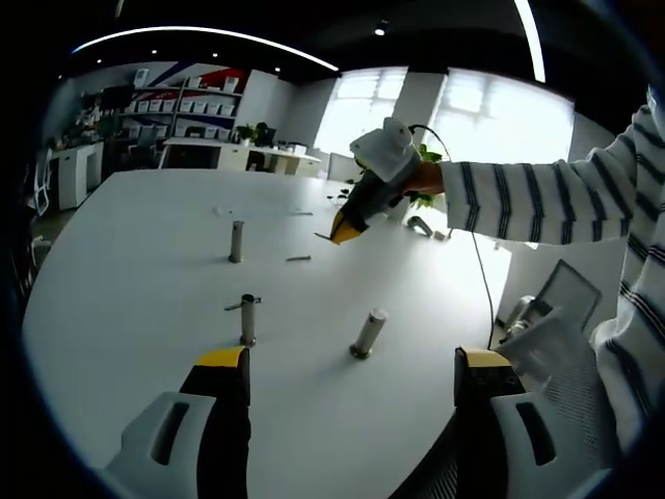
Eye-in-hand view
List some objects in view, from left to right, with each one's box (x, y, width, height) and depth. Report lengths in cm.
1. white desk: [159, 137, 161, 38]; 231.7 cm
2. white storage bin: [219, 104, 16, 12]; 354.0 cm
3. white storage bin: [223, 77, 16, 16]; 323.8 cm
4. metal cylinder: [229, 220, 15, 43]; 31.6 cm
5. green potted plant: [236, 124, 22, 22]; 262.4 cm
6. metal cylinder: [240, 294, 17, 53]; 18.0 cm
7. metal cylinder: [349, 309, 39, 50]; 23.8 cm

